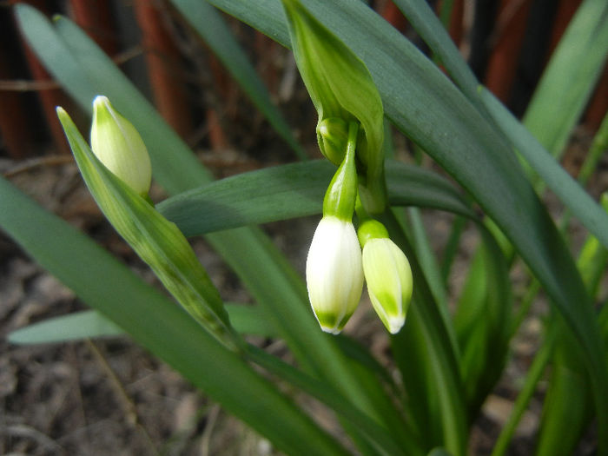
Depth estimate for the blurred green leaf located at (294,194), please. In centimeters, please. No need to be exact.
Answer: About 12 centimeters from the camera.
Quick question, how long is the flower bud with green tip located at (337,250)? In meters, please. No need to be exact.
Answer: I'd guess 0.03 meters.
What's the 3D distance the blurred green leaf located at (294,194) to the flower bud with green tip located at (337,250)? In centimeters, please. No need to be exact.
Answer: Around 2 centimeters, point to point.
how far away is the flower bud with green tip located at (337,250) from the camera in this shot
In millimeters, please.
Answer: Looks like 104 millimeters.
